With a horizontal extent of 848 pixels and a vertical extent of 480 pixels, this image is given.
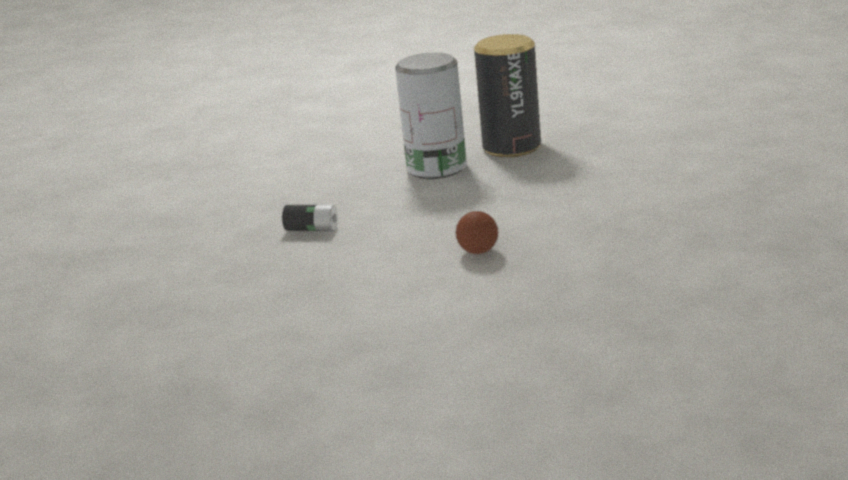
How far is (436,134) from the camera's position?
4.192 ft

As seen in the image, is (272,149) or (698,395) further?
(272,149)

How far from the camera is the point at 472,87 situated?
1.574 metres

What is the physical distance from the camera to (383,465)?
840 mm

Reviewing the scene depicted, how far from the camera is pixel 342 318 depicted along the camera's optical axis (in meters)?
1.040

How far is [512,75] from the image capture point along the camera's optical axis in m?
1.295

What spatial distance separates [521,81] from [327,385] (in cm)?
48.8

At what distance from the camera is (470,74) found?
1.625 meters

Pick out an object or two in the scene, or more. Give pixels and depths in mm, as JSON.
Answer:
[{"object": "can", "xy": [508, 95], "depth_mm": 1304}, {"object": "ball", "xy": [477, 232], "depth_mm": 1102}]

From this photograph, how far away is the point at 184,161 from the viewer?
1.432 meters

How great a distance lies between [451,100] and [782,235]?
36.8 centimetres

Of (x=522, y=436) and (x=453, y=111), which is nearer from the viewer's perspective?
(x=522, y=436)

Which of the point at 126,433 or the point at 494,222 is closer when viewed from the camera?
the point at 126,433

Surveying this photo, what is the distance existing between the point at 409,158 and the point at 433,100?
75 millimetres

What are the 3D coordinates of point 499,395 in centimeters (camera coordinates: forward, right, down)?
(90.5, 5.6, 11.5)

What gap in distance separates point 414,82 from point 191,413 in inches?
18.56

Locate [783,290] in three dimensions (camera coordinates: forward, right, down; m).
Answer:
(1.006, 0.295, 0.041)

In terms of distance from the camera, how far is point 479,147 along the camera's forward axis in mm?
1376
